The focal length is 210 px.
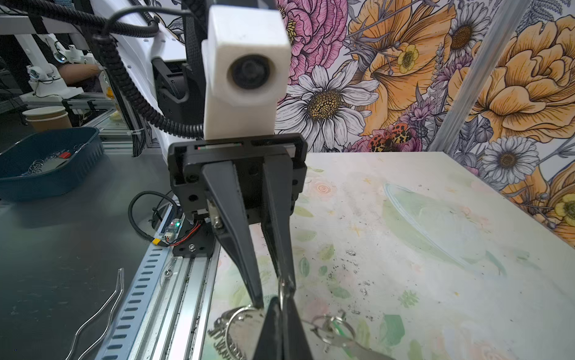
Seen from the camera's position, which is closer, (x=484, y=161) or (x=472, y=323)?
(x=472, y=323)

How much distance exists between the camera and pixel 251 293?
4.08 inches

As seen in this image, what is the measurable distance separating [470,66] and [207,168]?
84.9cm

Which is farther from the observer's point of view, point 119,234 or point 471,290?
point 119,234

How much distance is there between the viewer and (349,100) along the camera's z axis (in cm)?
66.7

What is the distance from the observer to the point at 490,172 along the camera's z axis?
0.633 m

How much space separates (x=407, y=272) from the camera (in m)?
0.366

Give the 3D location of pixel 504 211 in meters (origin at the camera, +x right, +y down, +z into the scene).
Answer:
(0.526, 0.071, 0.513)

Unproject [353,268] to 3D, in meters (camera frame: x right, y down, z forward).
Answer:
(0.116, 0.147, 0.365)

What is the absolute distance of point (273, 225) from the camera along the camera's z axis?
12.7 centimetres

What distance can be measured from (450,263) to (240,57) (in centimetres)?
47.9

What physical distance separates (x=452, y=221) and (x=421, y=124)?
0.381m

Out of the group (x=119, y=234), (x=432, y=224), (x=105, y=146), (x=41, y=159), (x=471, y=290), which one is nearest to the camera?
(x=471, y=290)

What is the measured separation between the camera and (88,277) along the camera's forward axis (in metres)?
0.320

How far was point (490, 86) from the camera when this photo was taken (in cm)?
63.1

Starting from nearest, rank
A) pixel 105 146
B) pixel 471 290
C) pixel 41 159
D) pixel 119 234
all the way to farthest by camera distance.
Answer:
pixel 471 290
pixel 119 234
pixel 41 159
pixel 105 146

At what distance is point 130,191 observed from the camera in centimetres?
48.4

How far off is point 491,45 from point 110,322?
103.3 cm

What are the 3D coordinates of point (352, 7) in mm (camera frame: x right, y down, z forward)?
(165, -408, 546)

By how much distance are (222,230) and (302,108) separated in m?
0.581

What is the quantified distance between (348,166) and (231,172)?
1.785 ft

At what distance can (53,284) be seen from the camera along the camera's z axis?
308 millimetres

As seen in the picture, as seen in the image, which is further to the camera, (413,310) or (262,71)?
(413,310)
